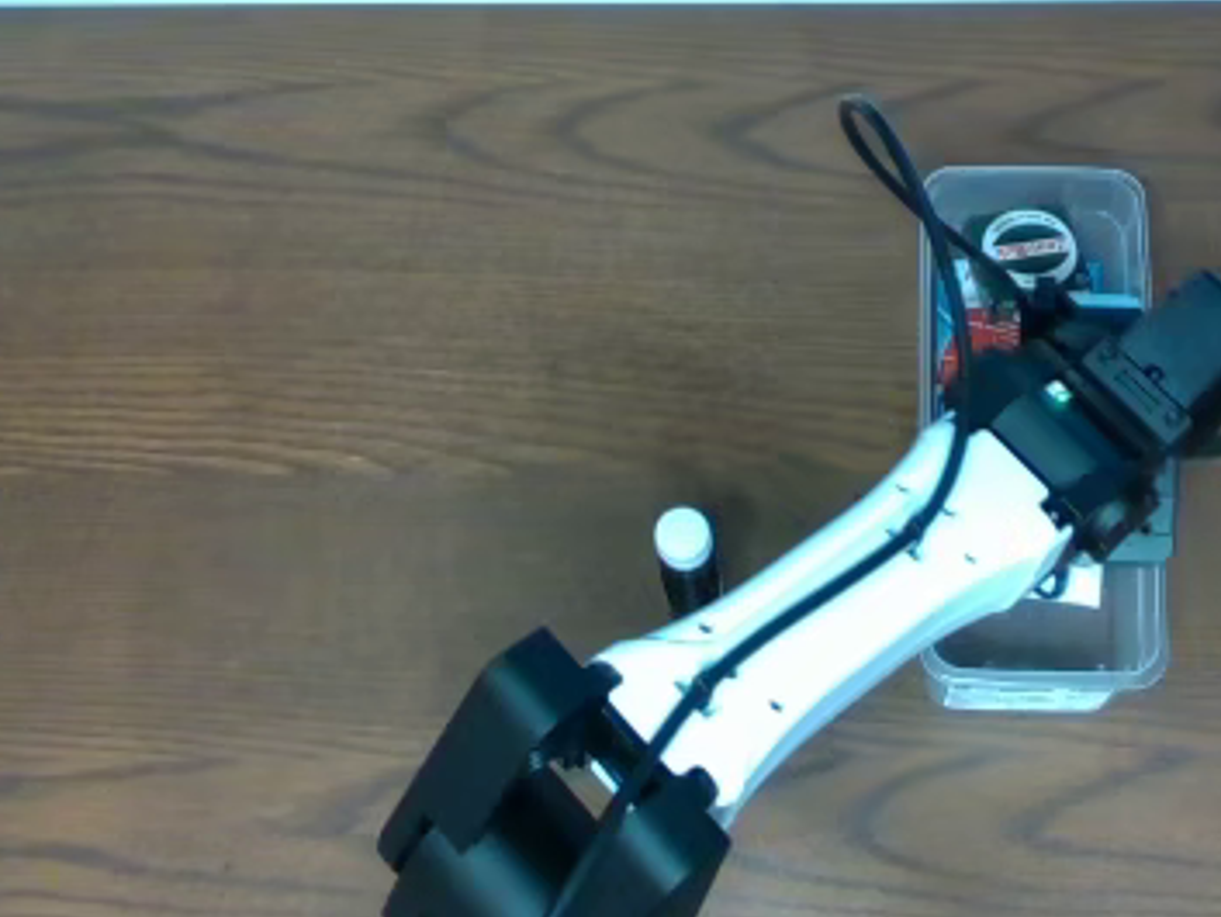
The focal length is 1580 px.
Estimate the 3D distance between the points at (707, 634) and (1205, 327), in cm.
25.1
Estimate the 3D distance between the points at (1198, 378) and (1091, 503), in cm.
9.7
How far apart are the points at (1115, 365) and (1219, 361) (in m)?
0.04
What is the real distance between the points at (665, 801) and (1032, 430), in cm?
19.9
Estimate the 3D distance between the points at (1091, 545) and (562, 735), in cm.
20.6
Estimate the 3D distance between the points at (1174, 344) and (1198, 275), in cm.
2.9
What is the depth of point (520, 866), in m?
0.51
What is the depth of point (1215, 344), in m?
0.62
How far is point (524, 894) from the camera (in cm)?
50.4
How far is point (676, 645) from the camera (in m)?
0.50
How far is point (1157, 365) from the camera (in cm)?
62.2
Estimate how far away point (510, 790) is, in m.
0.52
